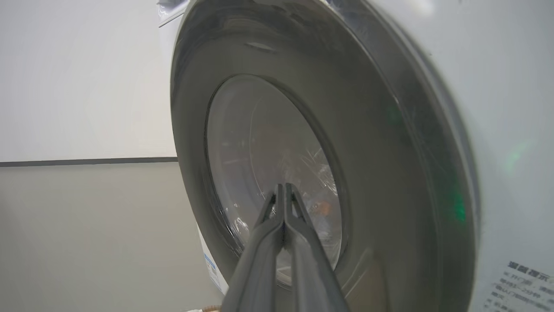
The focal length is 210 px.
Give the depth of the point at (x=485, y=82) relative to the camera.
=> about 10 cm
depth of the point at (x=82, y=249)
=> about 76 cm
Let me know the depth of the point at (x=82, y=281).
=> about 64 cm
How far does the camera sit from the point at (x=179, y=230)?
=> about 87 cm
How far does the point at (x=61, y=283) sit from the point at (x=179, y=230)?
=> about 38 cm
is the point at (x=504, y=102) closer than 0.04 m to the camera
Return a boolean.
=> false
